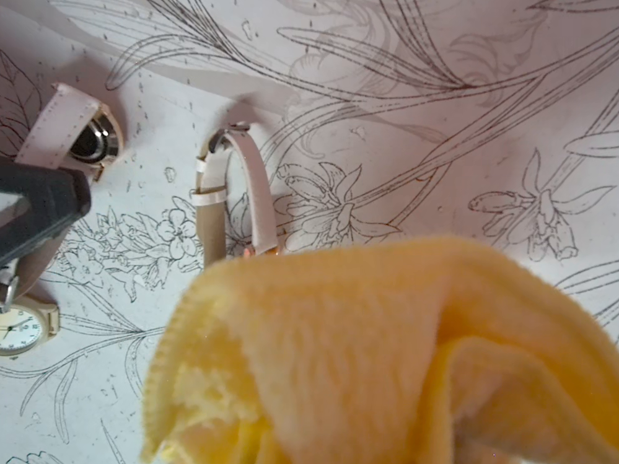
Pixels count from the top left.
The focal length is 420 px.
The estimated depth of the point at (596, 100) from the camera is 123 millimetres.
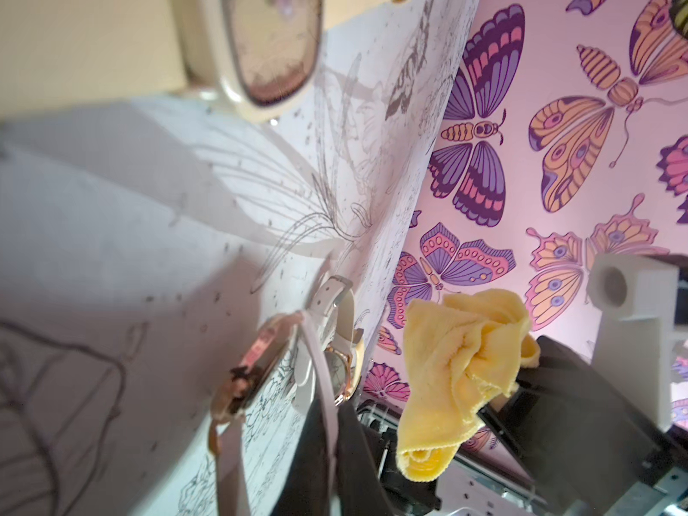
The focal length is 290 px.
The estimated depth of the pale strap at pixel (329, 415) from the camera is 80 millimetres.
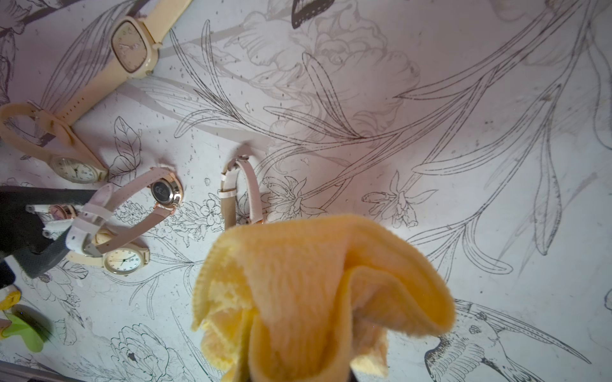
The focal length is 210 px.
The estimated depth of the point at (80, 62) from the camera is 180 millimetres.
